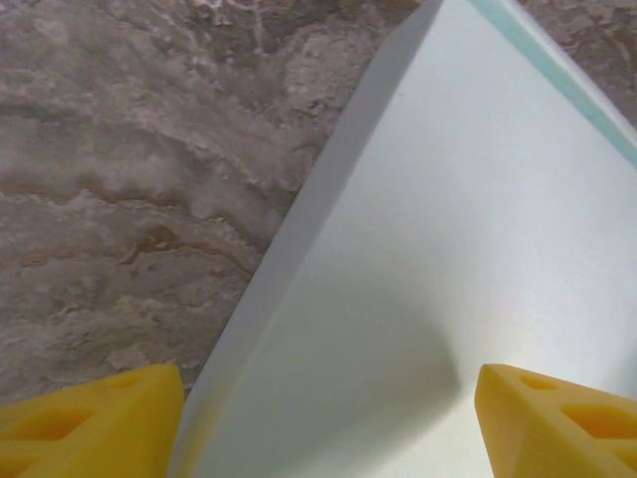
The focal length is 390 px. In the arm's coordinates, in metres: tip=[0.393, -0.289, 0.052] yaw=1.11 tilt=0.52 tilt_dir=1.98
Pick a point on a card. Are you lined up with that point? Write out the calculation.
Card: pixel (448, 249)
Going straight down, the gripper lands at: (328, 386)
Offset right in the picture ≈ 0.030 m
Offset up in the picture ≈ 0.033 m
Picture right, in the arm's axes = (cos(yaw), sin(yaw)) = (cos(1.11), sin(1.11)) = (0.445, 0.896)
Picture up, in the arm's axes = (-sin(yaw), cos(yaw)) = (-0.896, 0.445)
Move = offset right × picture right + offset up × picture up = 0.030 × (0.445, 0.896) + 0.033 × (-0.896, 0.445) = (-0.016, 0.042) m
New position = tip + move = (0.393, -0.289) + (-0.016, 0.042) = (0.377, -0.247) m
Distance to move = √((-0.016)² + 0.042²) = 0.045 m
Lined up (within 0.02 m)? 0.045 ≥ 0.02, so no
